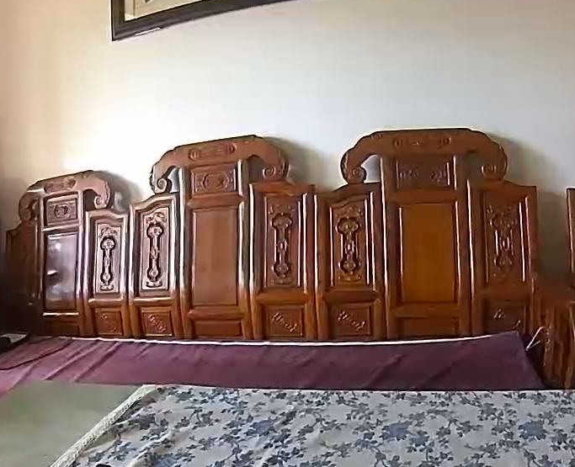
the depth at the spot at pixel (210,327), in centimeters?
Maybe 176.3 centimeters.
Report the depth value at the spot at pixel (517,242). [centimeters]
Depth: 148.7 centimeters.
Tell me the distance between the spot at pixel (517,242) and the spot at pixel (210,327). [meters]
Around 1.053 meters.
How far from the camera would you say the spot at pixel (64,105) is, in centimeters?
Looks like 201.8 centimeters.
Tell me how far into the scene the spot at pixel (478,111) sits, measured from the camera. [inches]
It's about 61.6 inches away.
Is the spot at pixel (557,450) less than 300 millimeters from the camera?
no
